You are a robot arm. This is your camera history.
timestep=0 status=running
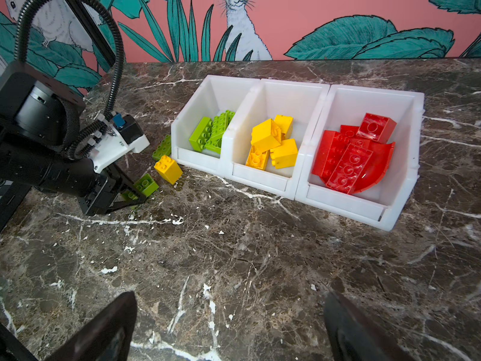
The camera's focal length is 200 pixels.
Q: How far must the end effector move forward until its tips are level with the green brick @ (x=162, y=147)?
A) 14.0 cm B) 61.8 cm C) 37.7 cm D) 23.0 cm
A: C)
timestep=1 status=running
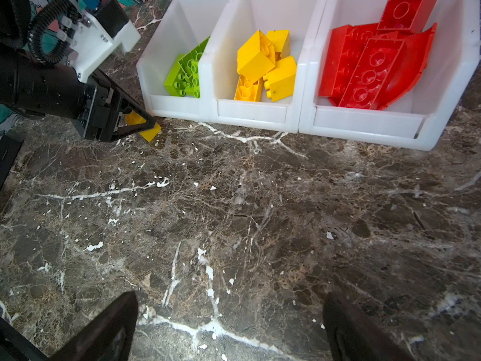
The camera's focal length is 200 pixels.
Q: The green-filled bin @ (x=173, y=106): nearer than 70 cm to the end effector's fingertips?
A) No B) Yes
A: B)
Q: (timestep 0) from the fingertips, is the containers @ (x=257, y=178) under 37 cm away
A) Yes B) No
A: A)
